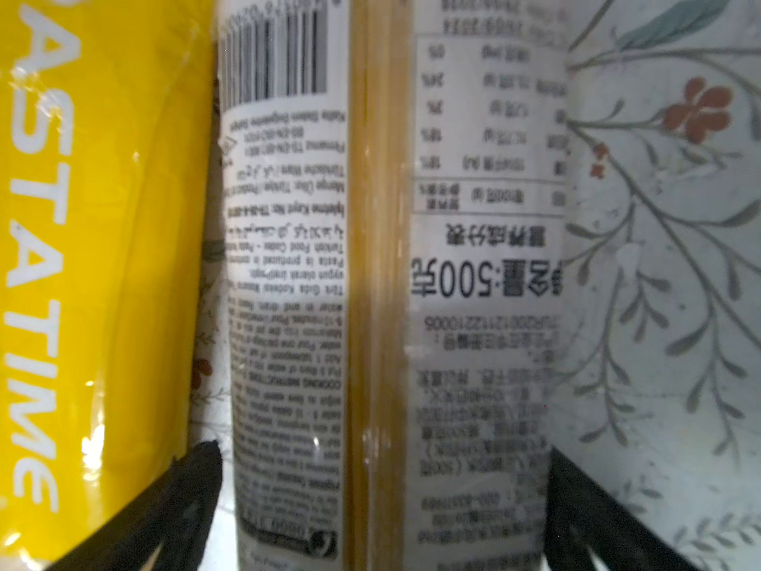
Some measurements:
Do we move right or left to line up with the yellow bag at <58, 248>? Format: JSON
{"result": "left"}
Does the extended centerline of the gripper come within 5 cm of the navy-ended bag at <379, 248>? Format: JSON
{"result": false}
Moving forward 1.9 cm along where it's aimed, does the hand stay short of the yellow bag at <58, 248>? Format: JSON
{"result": false}
